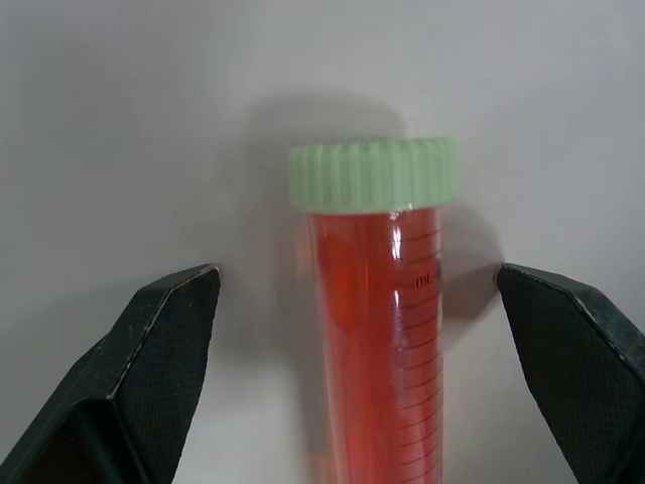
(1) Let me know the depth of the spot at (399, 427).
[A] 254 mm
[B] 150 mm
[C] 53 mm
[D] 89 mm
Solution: D
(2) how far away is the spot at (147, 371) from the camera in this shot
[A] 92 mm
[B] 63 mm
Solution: B
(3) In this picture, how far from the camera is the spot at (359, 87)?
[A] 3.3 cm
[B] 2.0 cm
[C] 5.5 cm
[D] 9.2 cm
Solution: D
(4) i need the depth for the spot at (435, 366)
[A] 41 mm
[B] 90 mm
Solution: B
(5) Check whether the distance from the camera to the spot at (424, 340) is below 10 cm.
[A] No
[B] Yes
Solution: B
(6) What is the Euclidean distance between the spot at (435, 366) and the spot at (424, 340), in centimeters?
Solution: 1.0 cm
